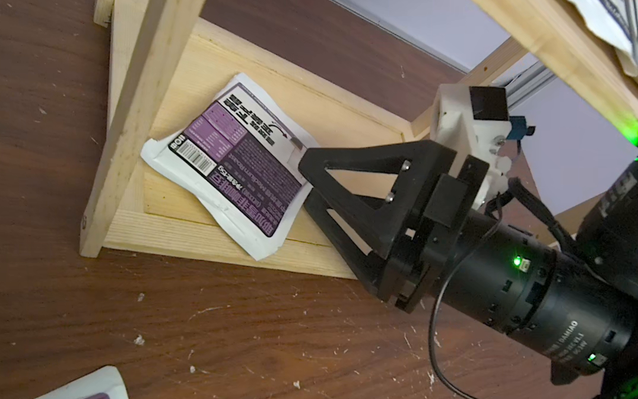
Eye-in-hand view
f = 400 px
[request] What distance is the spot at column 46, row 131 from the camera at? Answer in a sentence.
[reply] That's 24.3 centimeters.
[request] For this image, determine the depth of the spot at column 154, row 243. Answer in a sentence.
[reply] It's roughly 22.9 centimeters from the lens.
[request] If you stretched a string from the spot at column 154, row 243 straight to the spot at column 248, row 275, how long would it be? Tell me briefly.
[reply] roughly 7.0 centimeters
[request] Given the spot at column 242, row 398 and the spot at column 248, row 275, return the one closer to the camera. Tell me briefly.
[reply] The spot at column 242, row 398, it seems.
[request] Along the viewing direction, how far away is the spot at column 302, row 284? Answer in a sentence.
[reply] I'd estimate 29.9 centimeters.
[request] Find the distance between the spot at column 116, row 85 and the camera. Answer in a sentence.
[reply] It's roughly 26.2 centimeters from the lens.
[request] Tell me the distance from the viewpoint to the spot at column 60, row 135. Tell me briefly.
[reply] Maybe 24.6 centimeters.
